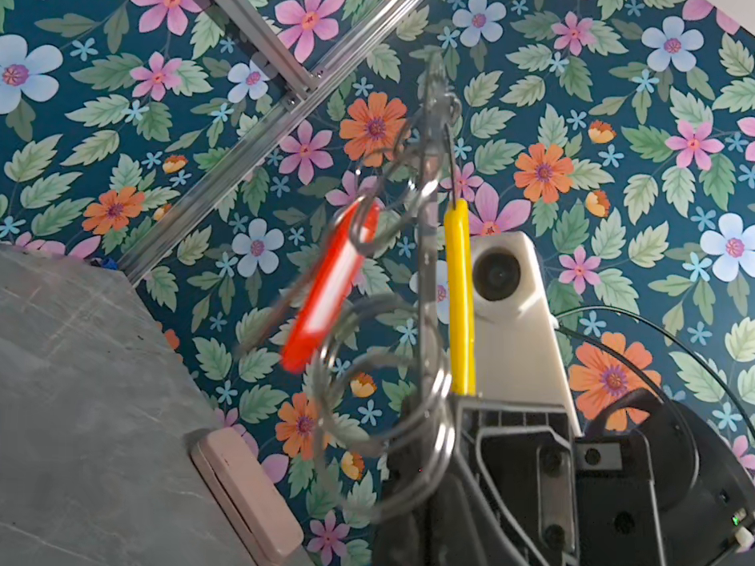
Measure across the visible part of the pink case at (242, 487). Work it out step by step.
Real size ≈ 16.2 cm
Edge pixels: (209, 434), (287, 559)
Size in the image = √((287 − 209)² + (559 − 434)²) = 147 px
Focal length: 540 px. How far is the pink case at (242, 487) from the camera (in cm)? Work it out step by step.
Depth = focal length × real size ÷ size in the image = 540 × 16.2 ÷ 147 = 59.5 cm
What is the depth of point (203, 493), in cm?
61.6
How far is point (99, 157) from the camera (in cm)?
70.0
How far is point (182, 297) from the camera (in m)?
0.87
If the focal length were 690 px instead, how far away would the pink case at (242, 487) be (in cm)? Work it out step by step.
Depth = focal length × real size ÷ size in the image = 690 × 16.2 ÷ 147 = 76.0 cm
